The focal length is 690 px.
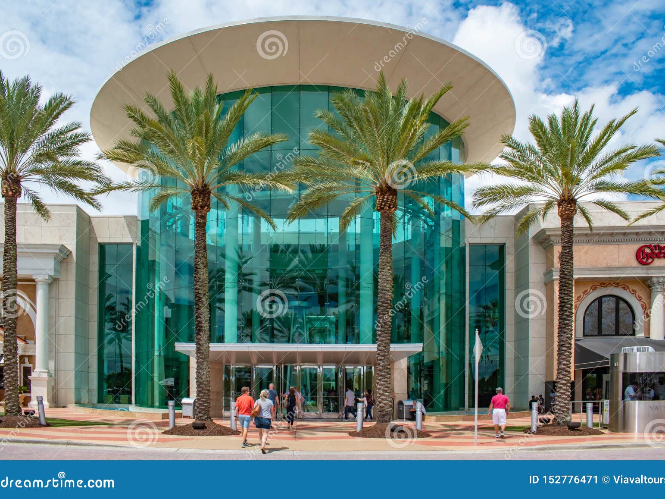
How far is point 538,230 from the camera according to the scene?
3574 centimetres

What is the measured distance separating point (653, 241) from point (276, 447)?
930 inches

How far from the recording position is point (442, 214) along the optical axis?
34.1m

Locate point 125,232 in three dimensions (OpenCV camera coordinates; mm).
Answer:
(-11569, -962, 38483)

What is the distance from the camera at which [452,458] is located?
16091 mm

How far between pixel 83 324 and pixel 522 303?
77.9ft

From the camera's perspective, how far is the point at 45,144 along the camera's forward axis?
80.4ft

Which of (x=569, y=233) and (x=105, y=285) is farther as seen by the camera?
(x=105, y=285)

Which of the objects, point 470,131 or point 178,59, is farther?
point 470,131

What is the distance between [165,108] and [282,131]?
6.95m

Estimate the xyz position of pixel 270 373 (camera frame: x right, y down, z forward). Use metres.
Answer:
(-2.73, 5.47, 30.46)

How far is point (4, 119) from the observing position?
2359 cm

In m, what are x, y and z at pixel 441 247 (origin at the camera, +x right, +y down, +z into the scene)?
(5.33, -0.11, 33.75)

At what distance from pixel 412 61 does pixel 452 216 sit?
322 inches

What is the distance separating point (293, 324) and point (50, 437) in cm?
1227

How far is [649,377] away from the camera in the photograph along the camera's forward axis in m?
22.7

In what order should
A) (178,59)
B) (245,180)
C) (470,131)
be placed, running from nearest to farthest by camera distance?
(245,180) < (178,59) < (470,131)

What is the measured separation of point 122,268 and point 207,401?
18.6 metres

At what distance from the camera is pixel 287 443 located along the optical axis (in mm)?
19321

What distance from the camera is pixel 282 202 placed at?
30718mm

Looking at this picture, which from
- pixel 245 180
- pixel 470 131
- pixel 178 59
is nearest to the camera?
pixel 245 180

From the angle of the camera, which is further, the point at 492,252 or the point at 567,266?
the point at 492,252

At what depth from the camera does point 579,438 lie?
21.1 metres
